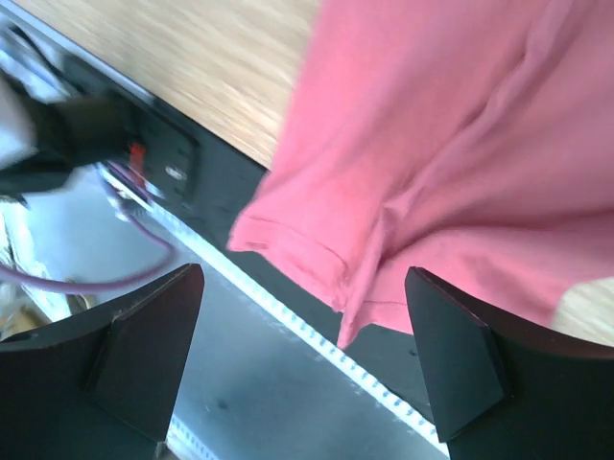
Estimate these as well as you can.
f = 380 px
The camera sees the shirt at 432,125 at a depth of 0.207 m.
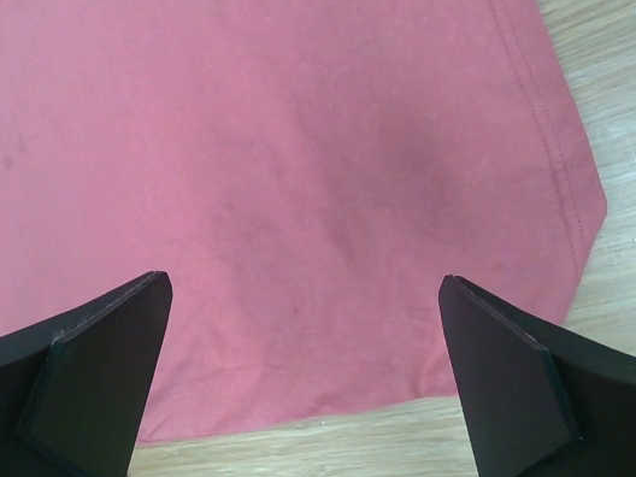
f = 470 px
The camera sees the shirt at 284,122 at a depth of 0.284 m.
